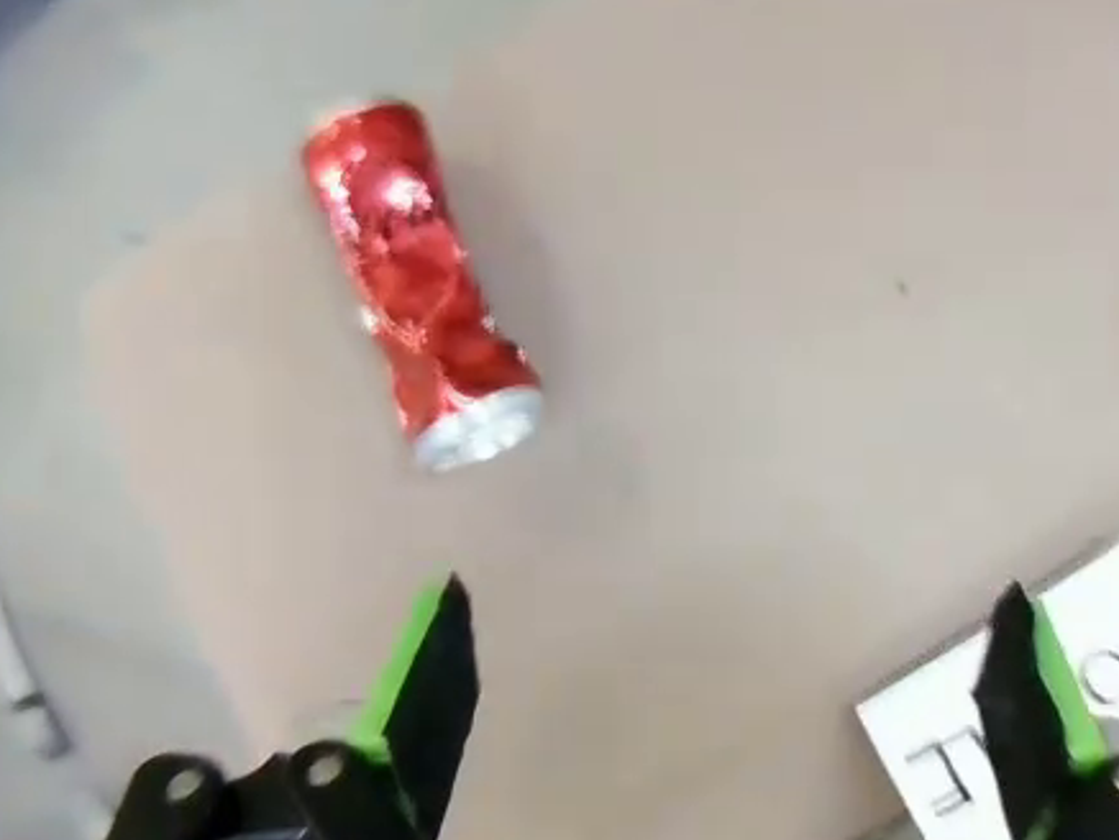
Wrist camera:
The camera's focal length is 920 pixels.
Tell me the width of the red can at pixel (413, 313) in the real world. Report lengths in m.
roughly 0.042 m
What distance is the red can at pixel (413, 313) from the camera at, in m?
roughly 0.305 m
